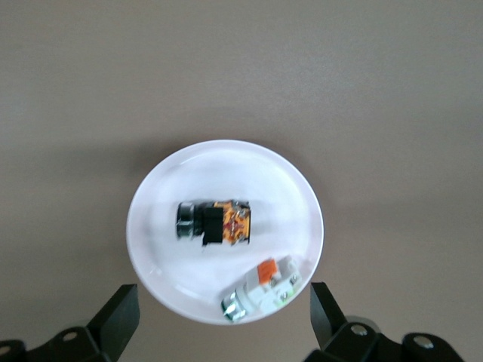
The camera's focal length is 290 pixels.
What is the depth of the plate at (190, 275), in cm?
27.5
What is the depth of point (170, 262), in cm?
29.3
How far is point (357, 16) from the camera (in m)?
0.25
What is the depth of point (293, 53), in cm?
25.8
